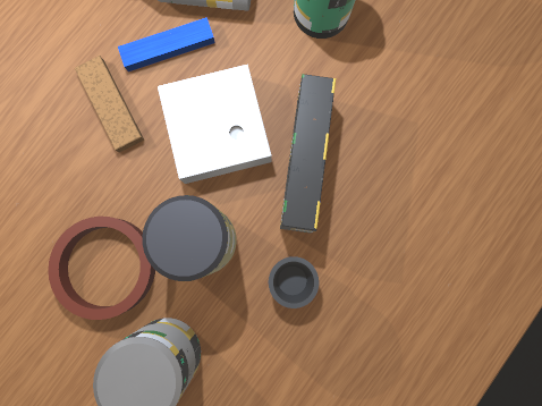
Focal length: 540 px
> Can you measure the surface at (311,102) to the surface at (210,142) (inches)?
4.0
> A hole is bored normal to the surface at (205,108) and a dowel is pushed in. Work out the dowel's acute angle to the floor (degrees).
90
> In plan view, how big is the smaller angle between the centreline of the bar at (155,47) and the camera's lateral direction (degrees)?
19
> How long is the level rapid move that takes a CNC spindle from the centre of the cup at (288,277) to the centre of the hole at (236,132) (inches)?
5.9
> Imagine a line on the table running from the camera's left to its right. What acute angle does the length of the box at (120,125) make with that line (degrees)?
62
